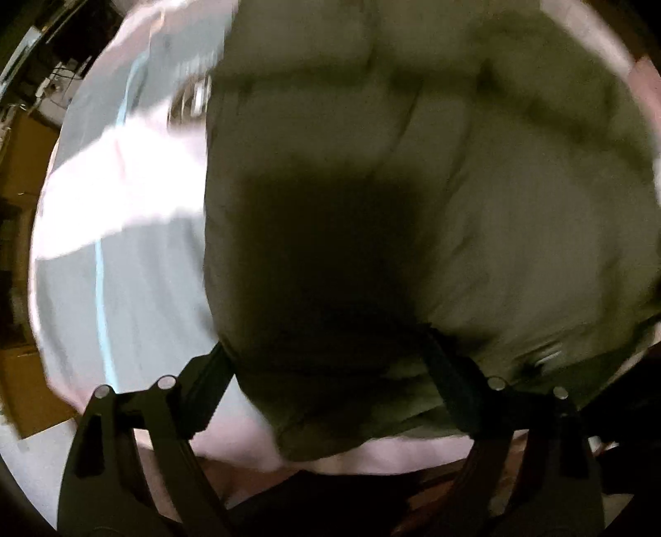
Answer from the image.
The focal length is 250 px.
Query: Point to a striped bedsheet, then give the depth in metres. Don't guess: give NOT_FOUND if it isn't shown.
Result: 124,256, 0.159 m
